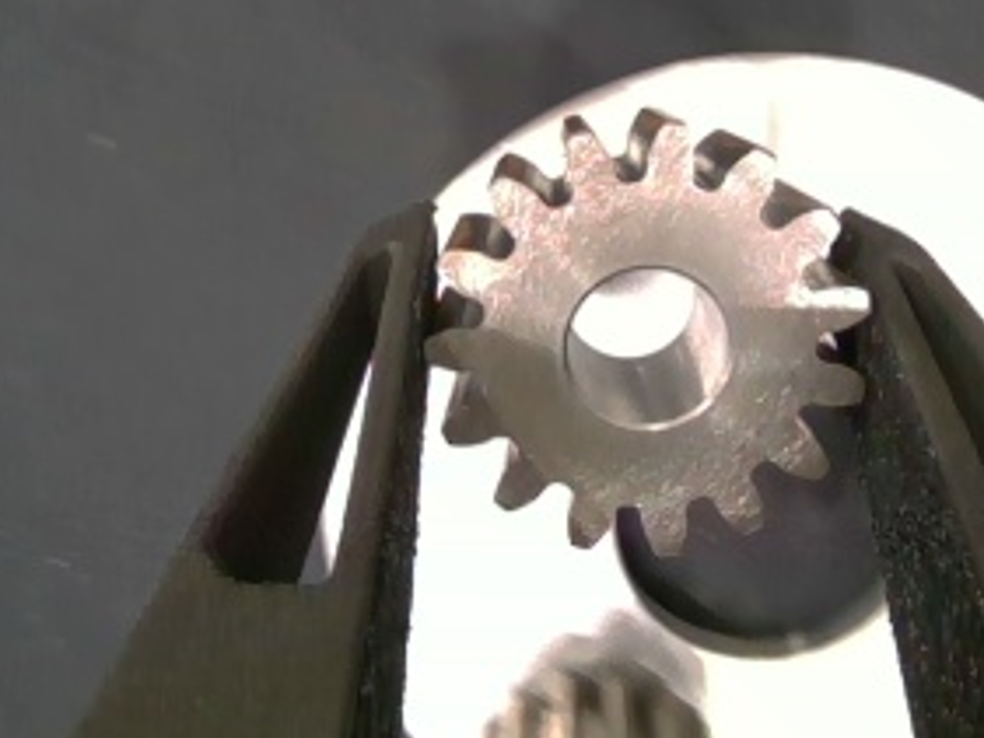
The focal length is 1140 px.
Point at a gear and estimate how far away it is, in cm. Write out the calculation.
Pixel: (632, 250)
Edges: (627, 507), (674, 122)
Size in pixels = √((674 − 627)² + (507 − 122)²) = 388 px
Actual size ≈ 3.8 cm
Depth = focal length × actual size / size in pixels = 1140 × 3.8 / 388 = 11.2 cm
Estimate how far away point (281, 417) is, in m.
0.09
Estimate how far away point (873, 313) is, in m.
0.10
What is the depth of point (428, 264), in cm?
11.0
